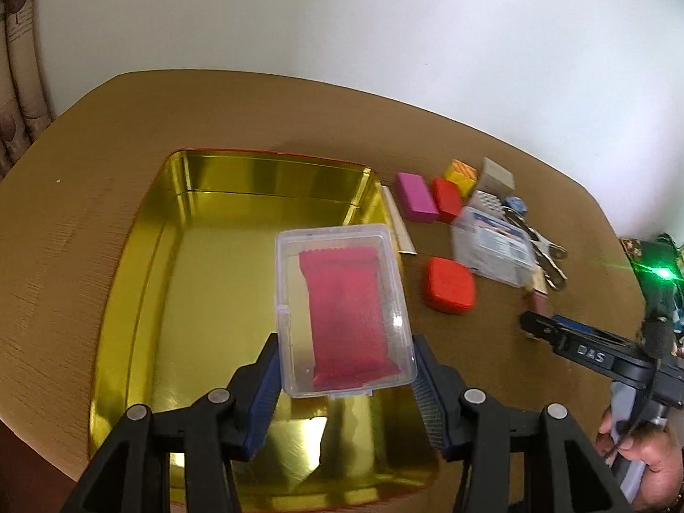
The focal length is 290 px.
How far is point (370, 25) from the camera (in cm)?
37.2
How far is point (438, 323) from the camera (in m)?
0.228
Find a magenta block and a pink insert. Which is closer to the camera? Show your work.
Magenta block: pixel (417, 207), depth ≈ 29.1 cm
Pink insert: pixel (341, 277), depth ≈ 10.8 cm
Compare the depths: 10.8 < 29.1
Answer: pink insert
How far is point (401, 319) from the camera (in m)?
0.103
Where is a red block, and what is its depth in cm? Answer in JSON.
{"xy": [449, 281], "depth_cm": 24.3}
